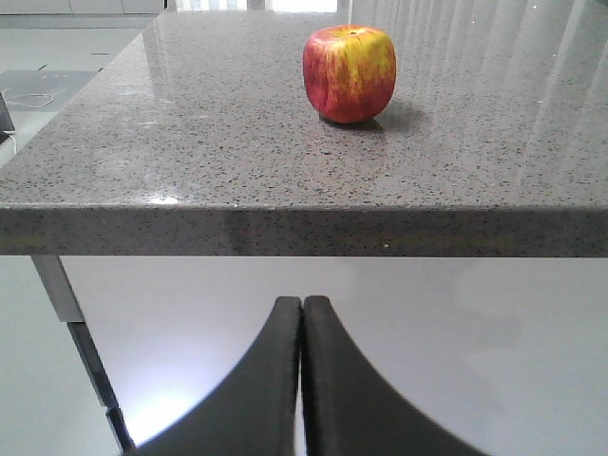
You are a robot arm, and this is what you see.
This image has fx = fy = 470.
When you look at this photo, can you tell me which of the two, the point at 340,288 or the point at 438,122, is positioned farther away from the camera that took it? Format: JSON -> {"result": "point at 438,122"}
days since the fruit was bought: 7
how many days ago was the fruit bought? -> it was bought 7 days ago.
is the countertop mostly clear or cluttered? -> mostly clear
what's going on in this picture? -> a red and yellow fruit that looks like an apple sits on a speckled stone countertop, with a pale surface below and a dark pointed shape poking up from the bottom edge.
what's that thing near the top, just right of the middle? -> it looks like an apple.
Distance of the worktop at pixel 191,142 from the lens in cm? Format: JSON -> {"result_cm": 34.8}
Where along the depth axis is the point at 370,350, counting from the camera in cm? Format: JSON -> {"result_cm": 36.5}
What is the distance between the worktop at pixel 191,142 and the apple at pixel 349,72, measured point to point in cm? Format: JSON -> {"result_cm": 12.6}
